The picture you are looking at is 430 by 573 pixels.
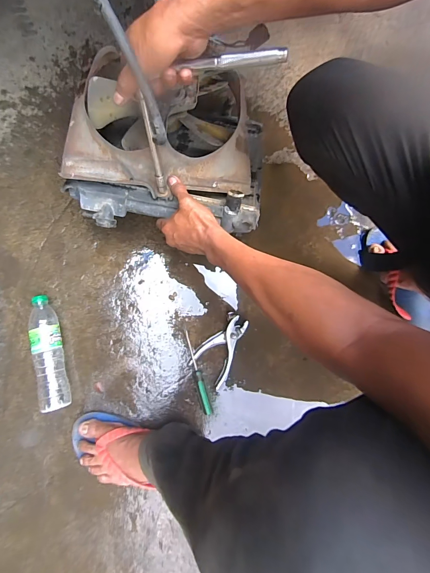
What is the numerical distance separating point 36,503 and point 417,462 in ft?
2.134

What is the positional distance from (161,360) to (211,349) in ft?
0.347

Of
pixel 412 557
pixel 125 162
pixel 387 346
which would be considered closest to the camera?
pixel 412 557

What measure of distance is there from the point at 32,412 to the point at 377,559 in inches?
24.55

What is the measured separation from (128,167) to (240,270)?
0.260 meters

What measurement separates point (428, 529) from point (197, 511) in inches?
5.44

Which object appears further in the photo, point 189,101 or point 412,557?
point 189,101

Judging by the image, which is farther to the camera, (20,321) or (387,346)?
(20,321)

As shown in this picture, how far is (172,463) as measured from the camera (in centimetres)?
41.0

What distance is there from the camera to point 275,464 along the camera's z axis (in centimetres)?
22.2

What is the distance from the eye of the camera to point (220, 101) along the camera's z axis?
2.227 feet

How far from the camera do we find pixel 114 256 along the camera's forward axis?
670 mm

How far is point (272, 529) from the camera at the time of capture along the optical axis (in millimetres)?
194

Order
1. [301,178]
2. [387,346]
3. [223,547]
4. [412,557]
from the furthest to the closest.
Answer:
[301,178]
[387,346]
[223,547]
[412,557]

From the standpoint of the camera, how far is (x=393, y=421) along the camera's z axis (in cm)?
25.7

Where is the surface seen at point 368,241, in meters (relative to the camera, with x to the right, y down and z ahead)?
(0.316, -0.105, 0.730)

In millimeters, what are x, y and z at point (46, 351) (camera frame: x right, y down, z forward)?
(-329, 122, 582)

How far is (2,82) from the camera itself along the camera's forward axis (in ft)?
2.197

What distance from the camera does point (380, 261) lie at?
1.712 ft

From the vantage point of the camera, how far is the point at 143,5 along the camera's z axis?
75.8 centimetres

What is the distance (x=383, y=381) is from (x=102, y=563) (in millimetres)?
622

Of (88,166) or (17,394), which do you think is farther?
(17,394)

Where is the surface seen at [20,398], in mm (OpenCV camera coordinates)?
(-396, 222, 608)
